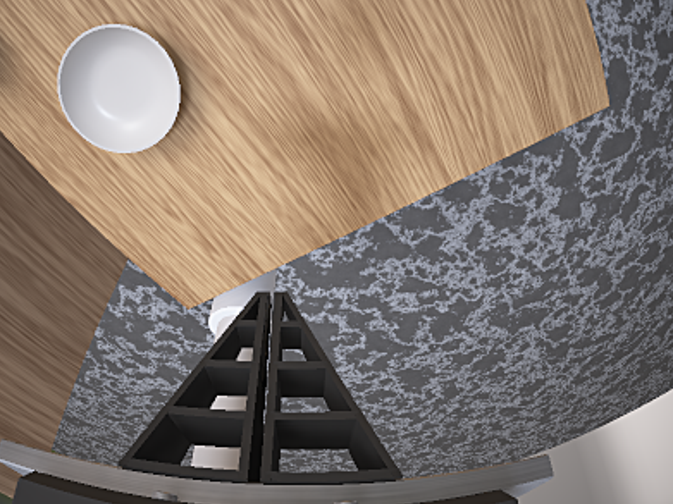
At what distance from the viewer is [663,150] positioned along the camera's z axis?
1.167m

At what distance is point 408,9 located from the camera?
293 millimetres

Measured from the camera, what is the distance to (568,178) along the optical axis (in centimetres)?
124.9

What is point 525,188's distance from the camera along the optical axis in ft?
4.179

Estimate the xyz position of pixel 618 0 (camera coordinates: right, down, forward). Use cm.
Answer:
(89.9, -75.6, 81.7)

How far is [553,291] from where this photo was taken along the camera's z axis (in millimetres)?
1657

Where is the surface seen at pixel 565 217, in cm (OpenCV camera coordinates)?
(90.8, -12.9, 136.9)

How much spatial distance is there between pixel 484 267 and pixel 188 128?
54.97 inches

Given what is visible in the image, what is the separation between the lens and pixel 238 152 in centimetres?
37.7

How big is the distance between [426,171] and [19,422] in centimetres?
73.1

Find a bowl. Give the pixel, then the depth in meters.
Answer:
(117, 88), 0.314 meters

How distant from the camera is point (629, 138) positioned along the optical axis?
3.734ft

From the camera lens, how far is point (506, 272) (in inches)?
60.95
